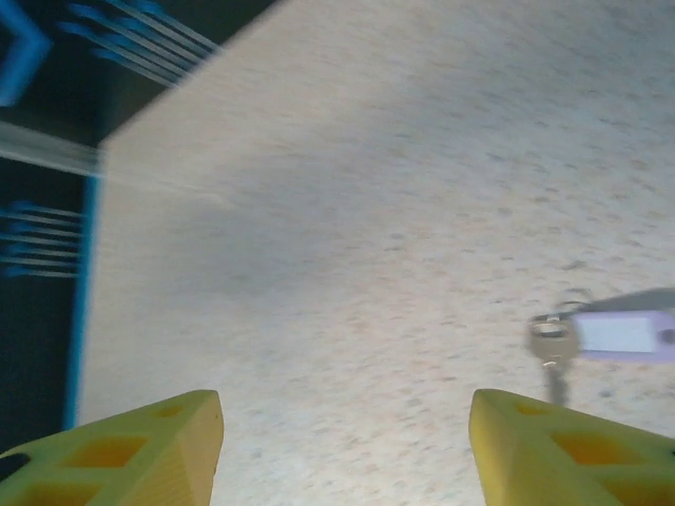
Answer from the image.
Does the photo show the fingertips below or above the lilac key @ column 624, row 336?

The fingertips appear below the lilac key @ column 624, row 336 in the photo.

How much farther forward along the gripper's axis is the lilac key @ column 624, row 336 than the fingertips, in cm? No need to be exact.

Ignoring sideways offset, the lilac key @ column 624, row 336 is ahead of the fingertips along the gripper's pointing direction by 8 centimetres.

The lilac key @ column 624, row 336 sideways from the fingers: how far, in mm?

The lateral move that lines the hand up with the lilac key @ column 624, row 336 is 127 millimetres to the right.

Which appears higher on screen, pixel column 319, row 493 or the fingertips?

In the photo, the fingertips appear higher than pixel column 319, row 493.

